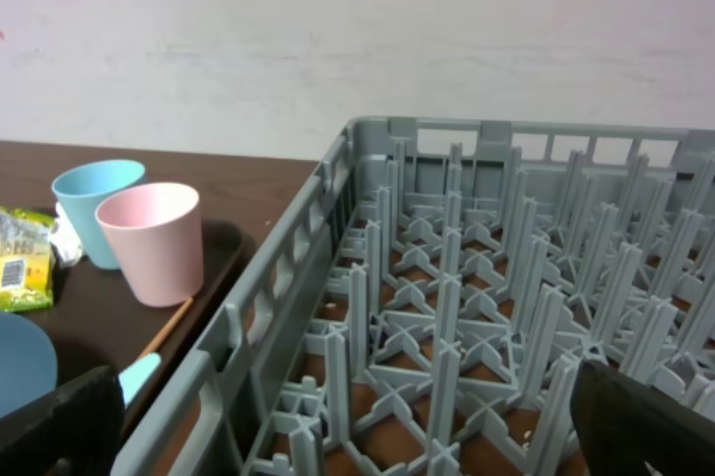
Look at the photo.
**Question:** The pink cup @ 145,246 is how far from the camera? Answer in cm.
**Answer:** 33.2 centimeters.

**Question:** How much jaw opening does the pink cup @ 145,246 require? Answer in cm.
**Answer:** 6.6 centimeters.

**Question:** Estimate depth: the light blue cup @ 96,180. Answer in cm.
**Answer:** 42.0 centimeters.

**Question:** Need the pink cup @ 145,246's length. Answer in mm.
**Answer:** 101 millimeters.

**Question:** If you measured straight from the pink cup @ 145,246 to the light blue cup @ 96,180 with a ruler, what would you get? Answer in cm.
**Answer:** 13.5 centimeters.

